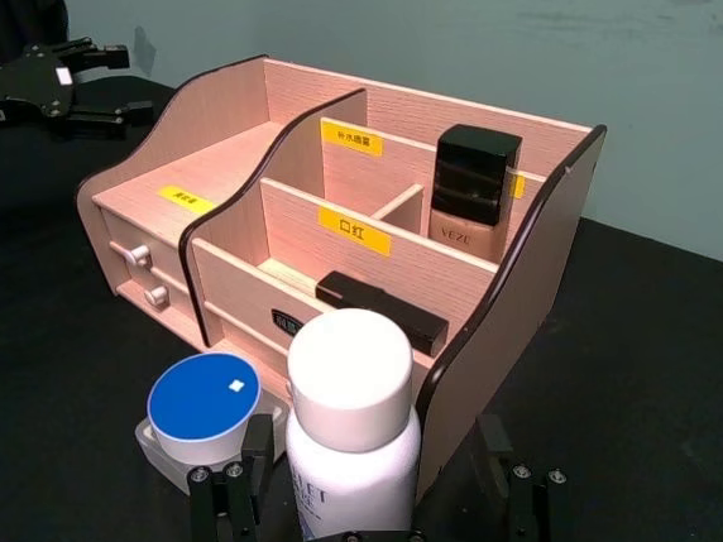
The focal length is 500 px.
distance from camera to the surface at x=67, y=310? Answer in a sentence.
The distance between the lens and the surface at x=67, y=310 is 14.3 in.
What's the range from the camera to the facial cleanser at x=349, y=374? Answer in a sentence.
The picture puts the facial cleanser at x=349, y=374 at a depth of 5.4 in.
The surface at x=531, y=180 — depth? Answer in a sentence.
Measured from the camera, the surface at x=531, y=180 is 10.3 in away.
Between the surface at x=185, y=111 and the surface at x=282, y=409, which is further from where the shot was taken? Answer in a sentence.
Of the surface at x=282, y=409 and the surface at x=185, y=111, the more remote from the camera is the surface at x=185, y=111.
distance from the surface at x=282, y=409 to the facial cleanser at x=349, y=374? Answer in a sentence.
The estimated distance from the facial cleanser at x=349, y=374 to the surface at x=282, y=409 is 5.3 in.
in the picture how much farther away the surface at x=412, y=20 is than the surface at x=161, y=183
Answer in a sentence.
The range offset of the surface at x=412, y=20 beyond the surface at x=161, y=183 is 5.5 in.
